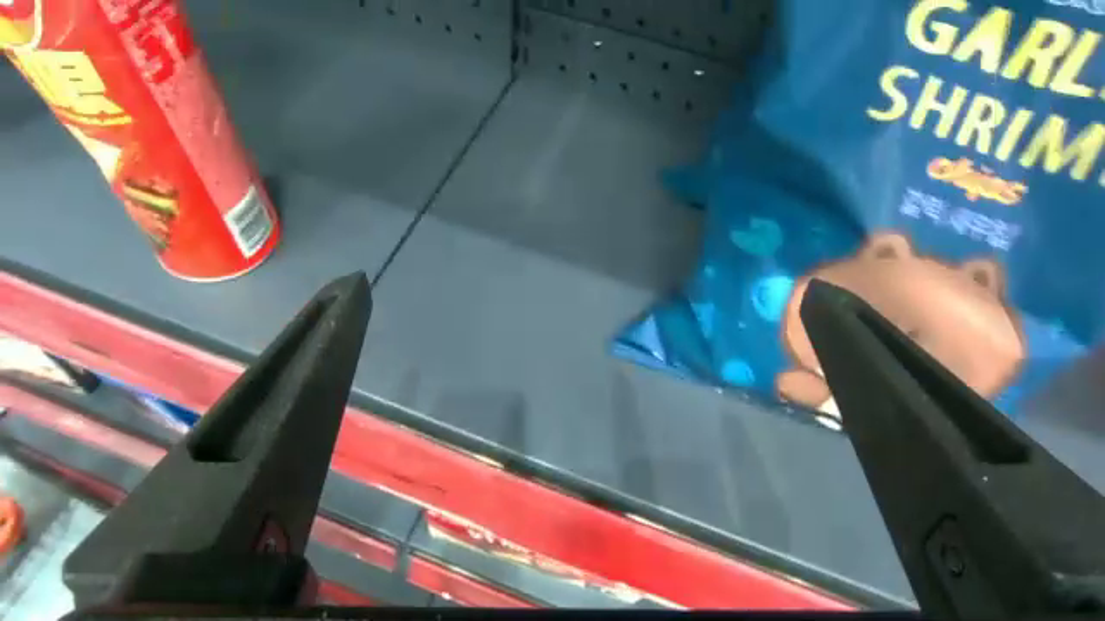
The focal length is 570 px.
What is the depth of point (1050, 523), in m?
0.067
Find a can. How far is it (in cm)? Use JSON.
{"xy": [164, 147], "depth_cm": 25.2}
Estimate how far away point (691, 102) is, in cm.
42.0
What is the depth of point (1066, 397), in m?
0.316
